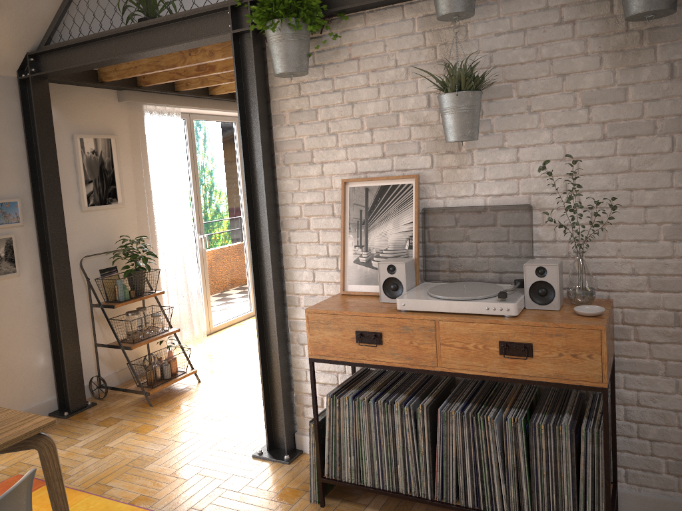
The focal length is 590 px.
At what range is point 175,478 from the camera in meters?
3.18

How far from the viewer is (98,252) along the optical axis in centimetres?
460

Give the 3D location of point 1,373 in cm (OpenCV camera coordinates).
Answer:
(-225, 95, 391)

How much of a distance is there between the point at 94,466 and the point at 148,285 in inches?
66.8

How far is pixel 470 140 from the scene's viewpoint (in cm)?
249

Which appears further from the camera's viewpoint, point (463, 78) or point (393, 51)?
point (393, 51)

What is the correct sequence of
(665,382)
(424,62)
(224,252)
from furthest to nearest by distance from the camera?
(224,252), (424,62), (665,382)

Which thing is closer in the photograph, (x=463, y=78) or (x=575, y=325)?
(x=575, y=325)

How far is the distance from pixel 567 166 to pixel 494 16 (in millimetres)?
733

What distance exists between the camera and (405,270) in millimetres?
2648

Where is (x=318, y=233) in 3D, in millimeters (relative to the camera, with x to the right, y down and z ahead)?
(-123, 15, 3156)

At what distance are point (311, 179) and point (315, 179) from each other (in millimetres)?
24

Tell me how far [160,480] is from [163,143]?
117 inches

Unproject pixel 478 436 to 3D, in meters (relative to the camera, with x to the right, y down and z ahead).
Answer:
(0.56, 0.84, 2.41)

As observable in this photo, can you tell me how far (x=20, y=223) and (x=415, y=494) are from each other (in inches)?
123

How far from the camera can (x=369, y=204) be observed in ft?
9.62

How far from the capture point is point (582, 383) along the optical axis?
7.14 feet

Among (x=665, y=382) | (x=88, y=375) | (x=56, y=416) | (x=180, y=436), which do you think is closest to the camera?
(x=665, y=382)

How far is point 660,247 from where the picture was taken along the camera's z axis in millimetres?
2407

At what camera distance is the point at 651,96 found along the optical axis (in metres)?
2.36

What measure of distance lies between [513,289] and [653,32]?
45.4 inches

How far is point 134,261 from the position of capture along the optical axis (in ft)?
15.1

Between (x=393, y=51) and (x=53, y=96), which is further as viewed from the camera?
(x=53, y=96)
